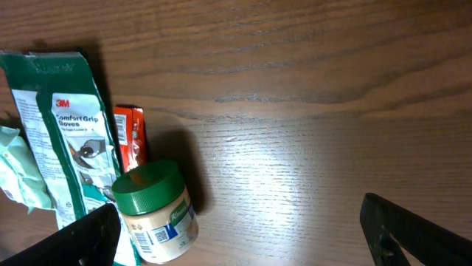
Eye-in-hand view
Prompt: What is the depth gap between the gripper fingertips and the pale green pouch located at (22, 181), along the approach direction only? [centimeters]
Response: About 17.9 centimeters along the axis.

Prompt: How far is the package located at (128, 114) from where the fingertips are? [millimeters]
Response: roughly 200 millimeters

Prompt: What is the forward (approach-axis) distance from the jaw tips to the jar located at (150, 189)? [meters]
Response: Roughly 0.099 meters.

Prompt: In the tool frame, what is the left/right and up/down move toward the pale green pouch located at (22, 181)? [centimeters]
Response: Go 27.5 centimeters left and 11.4 centimeters down.

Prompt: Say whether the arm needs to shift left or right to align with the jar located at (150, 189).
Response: Left, I think.

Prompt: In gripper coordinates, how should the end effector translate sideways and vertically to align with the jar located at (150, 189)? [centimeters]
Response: It's 7.5 centimeters left and 6.3 centimeters down.

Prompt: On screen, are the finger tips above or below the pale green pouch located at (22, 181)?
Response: The finger tips appear below the pale green pouch located at (22, 181) in the camera image.

